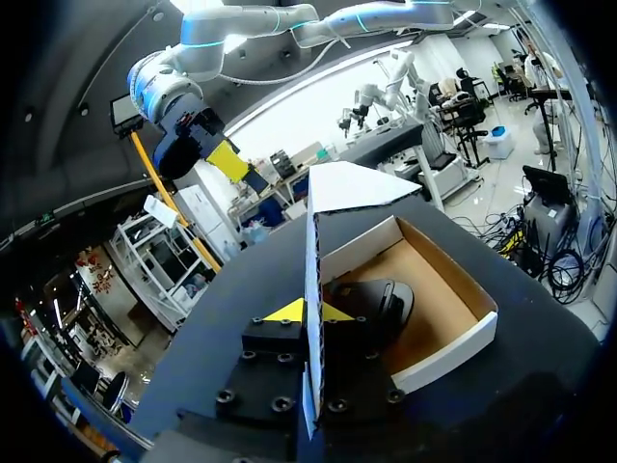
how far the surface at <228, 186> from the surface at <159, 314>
~3.57 m.

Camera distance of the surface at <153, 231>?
~2.59 m.

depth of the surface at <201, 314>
~0.45 m.

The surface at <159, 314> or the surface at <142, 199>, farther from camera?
The surface at <142, 199>.

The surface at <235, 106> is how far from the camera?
~3.93 m.

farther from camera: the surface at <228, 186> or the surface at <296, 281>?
The surface at <228, 186>.

